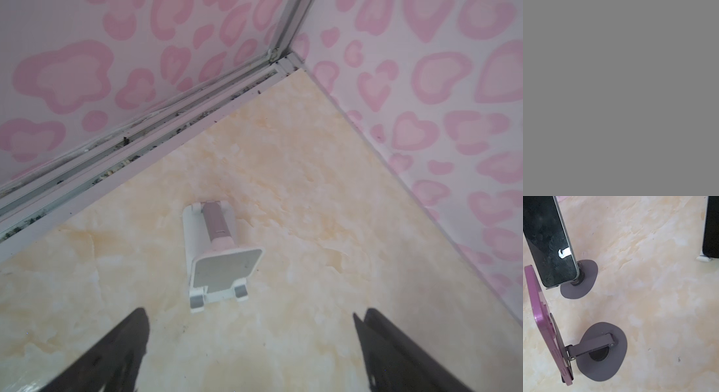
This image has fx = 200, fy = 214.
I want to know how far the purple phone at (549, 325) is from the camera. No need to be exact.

I'd say 6in.

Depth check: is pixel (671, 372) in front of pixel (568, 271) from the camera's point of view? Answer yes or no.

Yes

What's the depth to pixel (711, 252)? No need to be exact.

The camera is 11in from pixel (711, 252).

